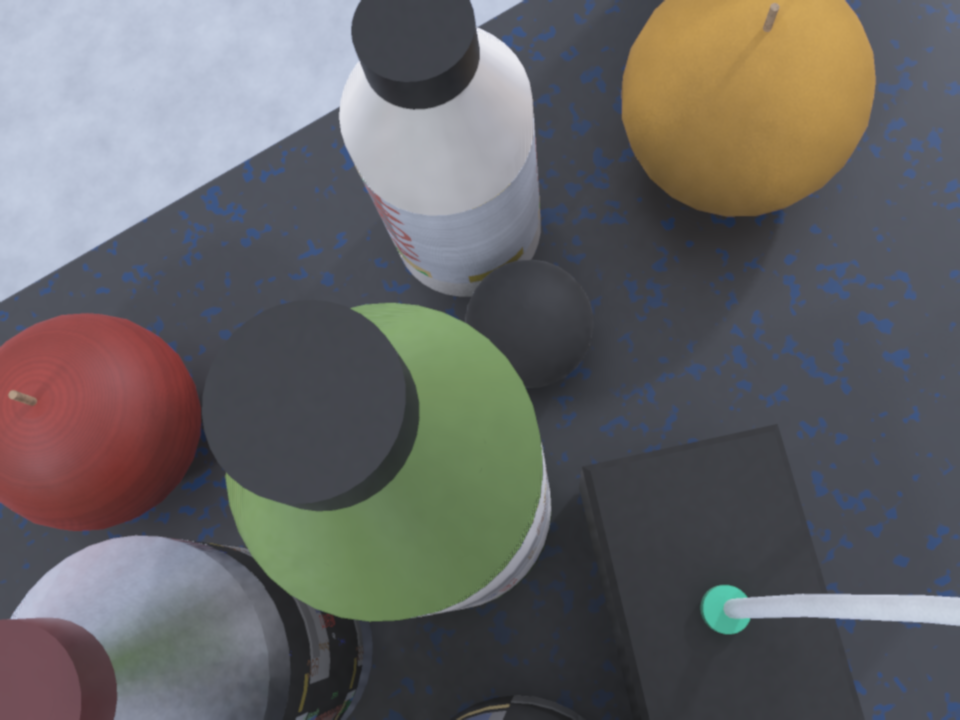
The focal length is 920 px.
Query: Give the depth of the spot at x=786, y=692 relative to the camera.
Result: 23.8 centimeters.
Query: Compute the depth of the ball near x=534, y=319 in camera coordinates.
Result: 28.6 centimeters.
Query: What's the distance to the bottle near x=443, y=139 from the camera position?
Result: 23.7 centimeters.
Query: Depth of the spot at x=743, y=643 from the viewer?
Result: 24.1 centimeters.
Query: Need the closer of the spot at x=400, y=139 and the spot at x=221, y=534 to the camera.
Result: The spot at x=400, y=139.
